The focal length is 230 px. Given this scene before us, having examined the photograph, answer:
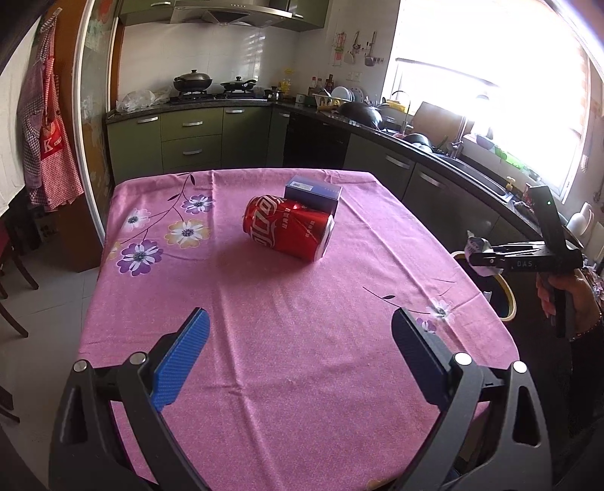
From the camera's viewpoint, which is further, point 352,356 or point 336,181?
point 336,181

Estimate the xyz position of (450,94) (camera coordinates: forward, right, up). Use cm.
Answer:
(102.8, 98.6, 99.8)

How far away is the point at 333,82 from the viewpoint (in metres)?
1.627

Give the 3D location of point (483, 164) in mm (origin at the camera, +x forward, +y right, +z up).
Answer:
(958, 1050, 477)

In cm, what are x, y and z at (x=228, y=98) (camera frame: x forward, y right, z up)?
(152.8, -57.2, 119.7)

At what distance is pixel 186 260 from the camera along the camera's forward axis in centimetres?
28.6

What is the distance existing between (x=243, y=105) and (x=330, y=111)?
679 mm

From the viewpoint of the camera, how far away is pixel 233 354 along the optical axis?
0.663 feet

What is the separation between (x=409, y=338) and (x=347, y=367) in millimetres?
142

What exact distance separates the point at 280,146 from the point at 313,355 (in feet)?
5.535

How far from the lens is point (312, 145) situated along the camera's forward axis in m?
1.346

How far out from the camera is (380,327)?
252mm

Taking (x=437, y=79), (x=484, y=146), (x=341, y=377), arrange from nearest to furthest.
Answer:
(x=341, y=377) → (x=484, y=146) → (x=437, y=79)

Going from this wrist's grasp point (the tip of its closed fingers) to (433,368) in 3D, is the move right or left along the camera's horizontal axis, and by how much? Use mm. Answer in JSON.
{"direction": "right", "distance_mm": 51}

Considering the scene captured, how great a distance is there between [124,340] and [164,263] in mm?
123

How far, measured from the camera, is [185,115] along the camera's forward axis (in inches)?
51.14

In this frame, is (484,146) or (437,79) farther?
(437,79)

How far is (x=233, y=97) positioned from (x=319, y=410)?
2.021m

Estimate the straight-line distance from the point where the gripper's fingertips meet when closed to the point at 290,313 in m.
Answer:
0.128

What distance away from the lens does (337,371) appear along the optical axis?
203mm

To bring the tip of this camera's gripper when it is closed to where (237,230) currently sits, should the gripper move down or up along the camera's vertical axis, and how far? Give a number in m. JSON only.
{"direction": "up", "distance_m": 0.061}

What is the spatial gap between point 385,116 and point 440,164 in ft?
2.763

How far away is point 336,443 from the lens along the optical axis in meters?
0.145

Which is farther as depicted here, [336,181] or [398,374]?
[336,181]

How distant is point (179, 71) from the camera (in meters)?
1.375

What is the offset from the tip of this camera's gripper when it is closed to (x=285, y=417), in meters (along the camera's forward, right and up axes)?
(0.031, -0.012, -0.112)

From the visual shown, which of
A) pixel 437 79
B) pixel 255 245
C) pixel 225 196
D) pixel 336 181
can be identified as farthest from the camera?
pixel 437 79
